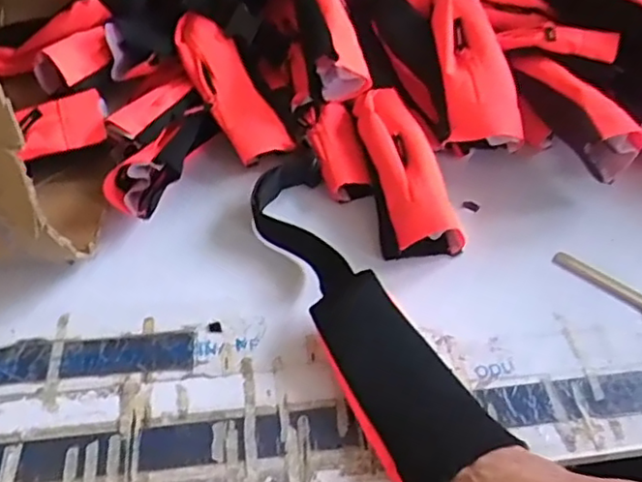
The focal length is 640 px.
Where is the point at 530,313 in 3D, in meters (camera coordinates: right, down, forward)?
(0.215, 0.074, 0.648)

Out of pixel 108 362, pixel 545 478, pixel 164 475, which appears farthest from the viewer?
pixel 108 362

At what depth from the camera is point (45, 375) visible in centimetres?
59.3

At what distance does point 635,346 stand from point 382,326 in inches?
10.05

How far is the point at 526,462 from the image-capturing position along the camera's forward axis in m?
0.483

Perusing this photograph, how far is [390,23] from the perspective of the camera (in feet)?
2.569

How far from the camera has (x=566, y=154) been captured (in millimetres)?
776

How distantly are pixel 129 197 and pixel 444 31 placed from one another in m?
0.426

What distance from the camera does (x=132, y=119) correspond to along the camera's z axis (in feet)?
2.304

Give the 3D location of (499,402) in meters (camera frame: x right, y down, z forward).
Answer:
(0.163, 0.148, 0.581)

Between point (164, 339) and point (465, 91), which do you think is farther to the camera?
point (465, 91)

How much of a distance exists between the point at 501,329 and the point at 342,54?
0.340 metres

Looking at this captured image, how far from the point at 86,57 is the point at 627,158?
640 millimetres

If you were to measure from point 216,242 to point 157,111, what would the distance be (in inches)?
6.61

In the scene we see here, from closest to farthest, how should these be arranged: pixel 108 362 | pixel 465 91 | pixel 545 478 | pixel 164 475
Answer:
pixel 545 478 < pixel 164 475 < pixel 108 362 < pixel 465 91

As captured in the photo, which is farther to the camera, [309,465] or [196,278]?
[196,278]

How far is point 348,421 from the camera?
1.867ft

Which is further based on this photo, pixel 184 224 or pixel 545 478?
pixel 184 224

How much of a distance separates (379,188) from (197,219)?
0.208 m

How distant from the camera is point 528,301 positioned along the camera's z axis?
25.79 inches

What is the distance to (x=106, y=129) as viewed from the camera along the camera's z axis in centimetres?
69.5

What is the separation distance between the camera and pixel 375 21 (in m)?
0.785

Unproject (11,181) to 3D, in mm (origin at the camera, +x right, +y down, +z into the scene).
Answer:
(-240, -46, 498)
